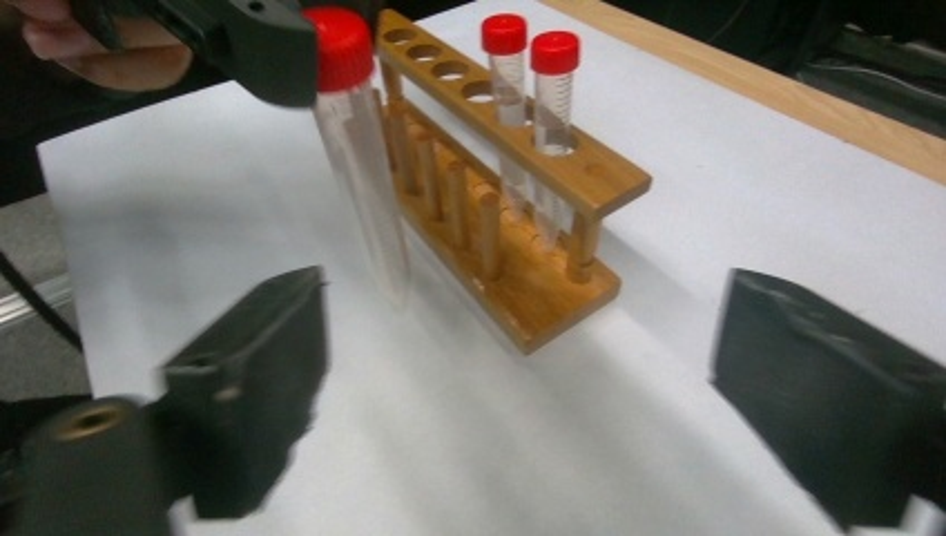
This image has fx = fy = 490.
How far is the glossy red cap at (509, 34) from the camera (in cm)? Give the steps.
Real size ~ 1.9 cm
Edge pixels: (483, 34), (525, 34)
Apparent size = 525 - 483 = 42 px
Depth = focal length * real size / apparent size = 490 * 1.9 / 42 = 22.2 cm
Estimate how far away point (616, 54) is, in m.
0.464
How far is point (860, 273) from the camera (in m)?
0.281
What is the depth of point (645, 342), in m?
0.256
